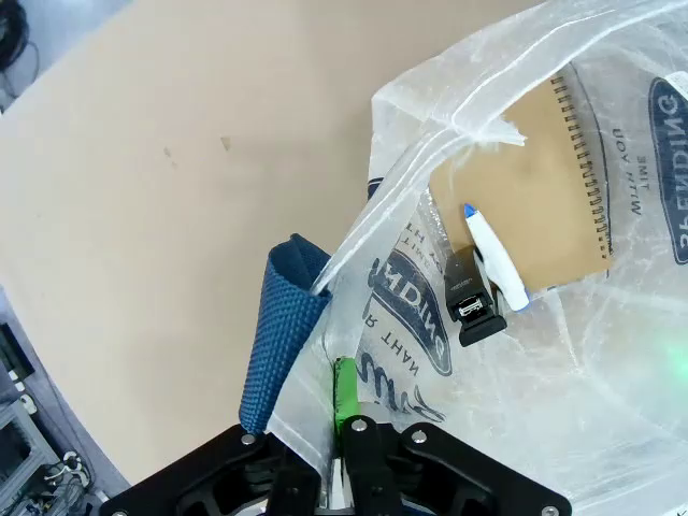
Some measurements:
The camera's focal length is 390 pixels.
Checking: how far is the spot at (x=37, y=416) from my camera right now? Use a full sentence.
The range from the camera to the spot at (x=37, y=416) is 59.8 inches.
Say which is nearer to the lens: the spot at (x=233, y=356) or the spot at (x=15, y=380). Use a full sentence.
Of the spot at (x=15, y=380) and the spot at (x=233, y=356), the one nearer the lens is the spot at (x=233, y=356).
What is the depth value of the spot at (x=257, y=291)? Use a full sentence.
Measured from the camera, the spot at (x=257, y=291) is 14.3 inches away.
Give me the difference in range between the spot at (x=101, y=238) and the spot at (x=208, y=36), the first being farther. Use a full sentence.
The spot at (x=101, y=238) is farther from the camera than the spot at (x=208, y=36) by 2.0 inches.
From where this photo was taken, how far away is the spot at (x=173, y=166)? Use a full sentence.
From the lens, the spot at (x=173, y=166) is about 13.2 inches away.
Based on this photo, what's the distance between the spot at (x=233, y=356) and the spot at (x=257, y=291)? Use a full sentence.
The real-world distance between the spot at (x=233, y=356) and the spot at (x=257, y=291) is approximately 3.0 inches.
